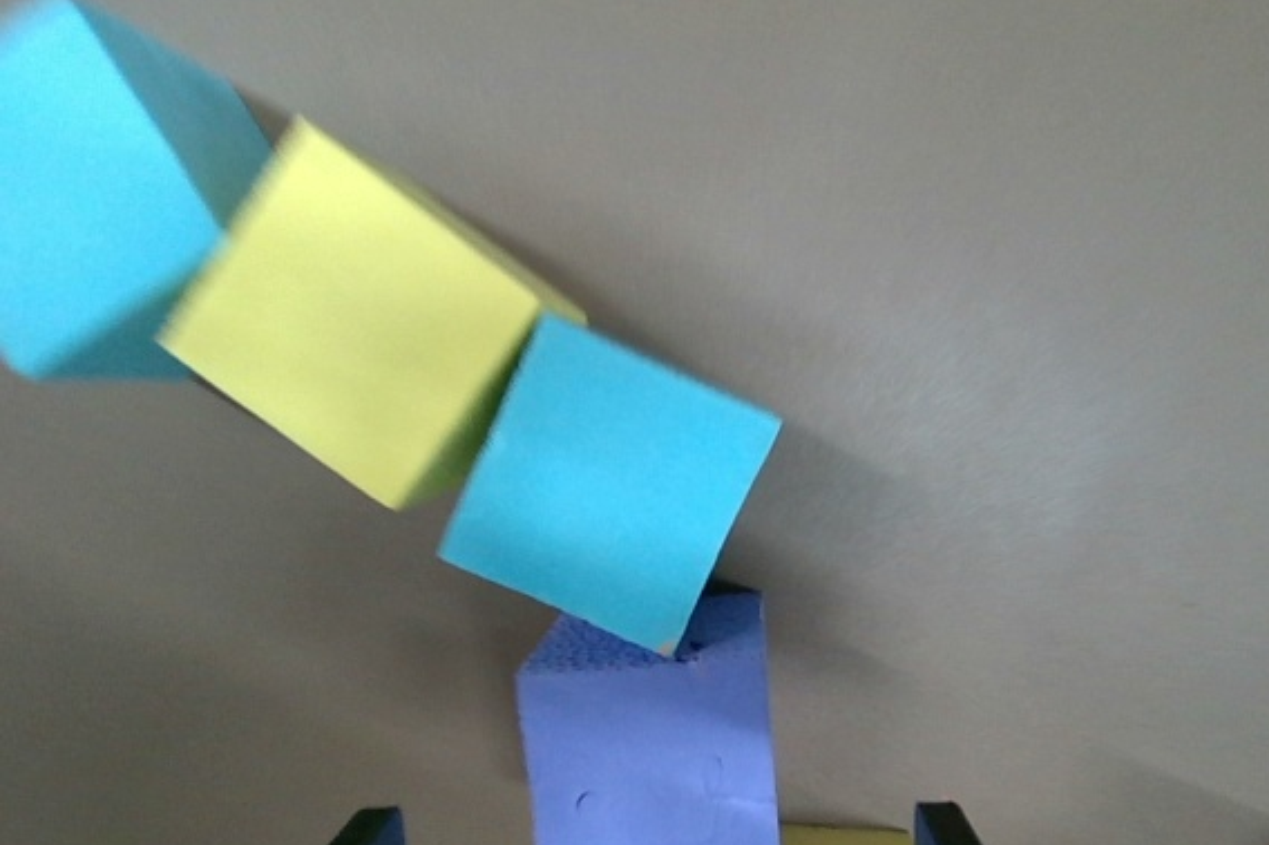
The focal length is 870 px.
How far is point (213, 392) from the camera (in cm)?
25.2
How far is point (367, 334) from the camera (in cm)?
18.9
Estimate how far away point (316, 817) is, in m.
0.268
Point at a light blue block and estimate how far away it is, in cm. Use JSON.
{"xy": [90, 182], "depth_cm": 18.6}
